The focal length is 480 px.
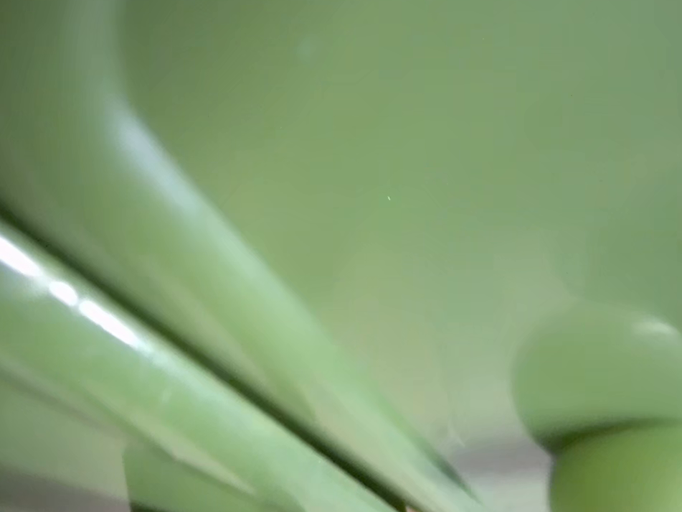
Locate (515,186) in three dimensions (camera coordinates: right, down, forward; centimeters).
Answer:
(1.4, -0.5, 4.7)

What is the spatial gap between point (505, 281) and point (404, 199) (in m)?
0.014

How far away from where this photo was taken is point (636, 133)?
0.048 metres

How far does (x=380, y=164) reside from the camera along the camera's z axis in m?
0.044

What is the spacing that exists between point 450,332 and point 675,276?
0.021 meters

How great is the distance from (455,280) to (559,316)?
0.53 inches

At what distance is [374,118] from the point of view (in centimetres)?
4.3

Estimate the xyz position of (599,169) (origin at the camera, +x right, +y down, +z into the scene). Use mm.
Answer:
(21, -6, 48)

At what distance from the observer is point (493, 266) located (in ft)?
0.168

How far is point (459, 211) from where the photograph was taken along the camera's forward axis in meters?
0.047

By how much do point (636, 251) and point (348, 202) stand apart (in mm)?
28

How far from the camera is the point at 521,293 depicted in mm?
54

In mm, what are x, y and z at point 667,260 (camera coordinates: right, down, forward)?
(29, 1, 55)

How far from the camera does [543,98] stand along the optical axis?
4.5cm

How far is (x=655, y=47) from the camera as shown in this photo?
0.045 m

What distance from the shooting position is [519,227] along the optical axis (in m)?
0.049
